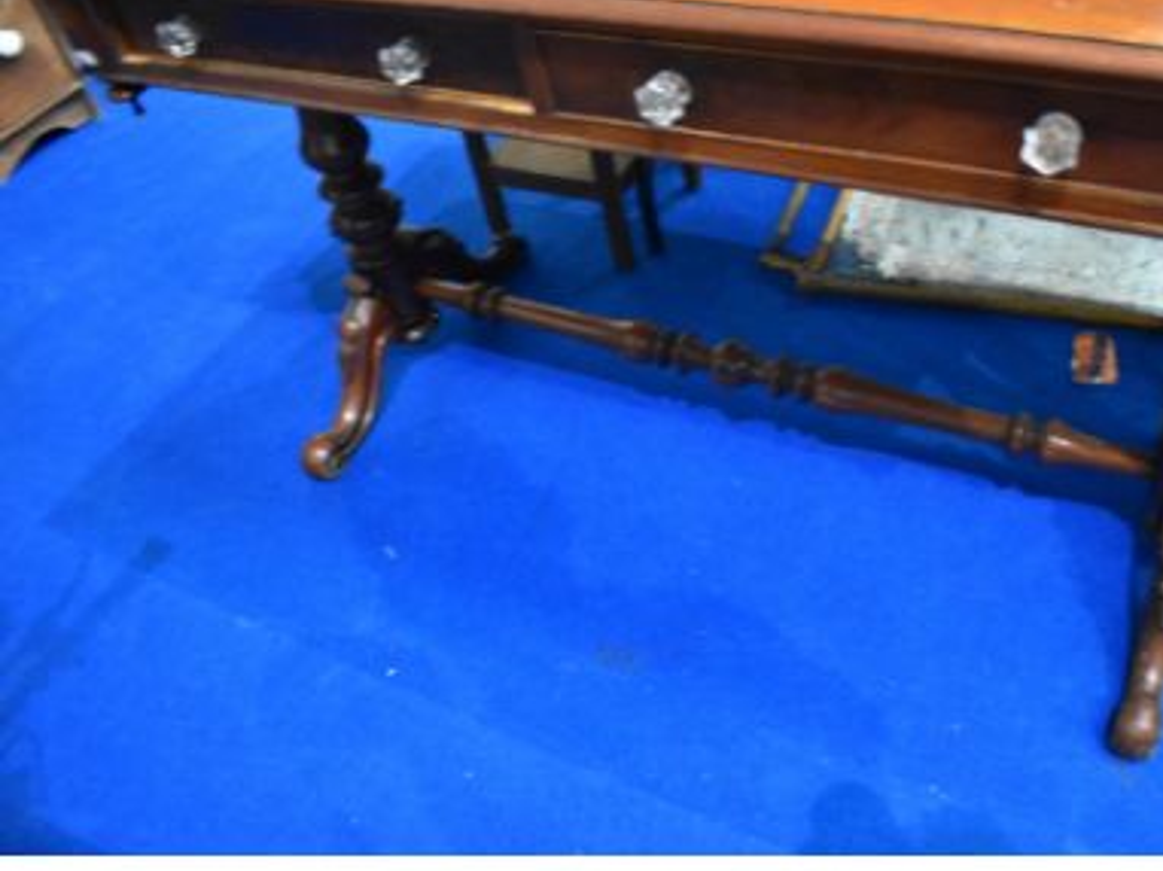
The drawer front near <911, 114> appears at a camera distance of 1.15m.
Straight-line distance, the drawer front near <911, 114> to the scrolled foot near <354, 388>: 1.00m.
